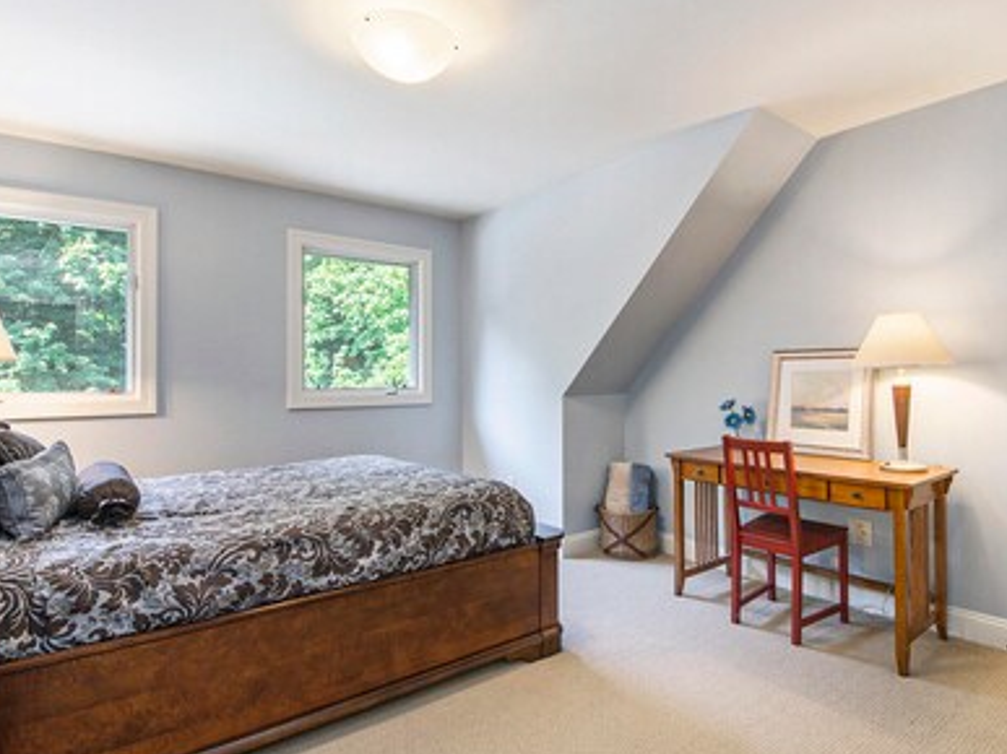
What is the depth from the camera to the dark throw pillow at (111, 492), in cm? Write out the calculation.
Edge pixels: (74, 495), (141, 494)
True span parallel to the image plane ≈ 21.5 cm
Span in the image = √((141 - 74)² + (495 - 494)²) = 67 px
Focal length ≈ 660 px
Depth = focal length · true span / span in the image = 660 · 21.5 / 67 = 211.8 cm
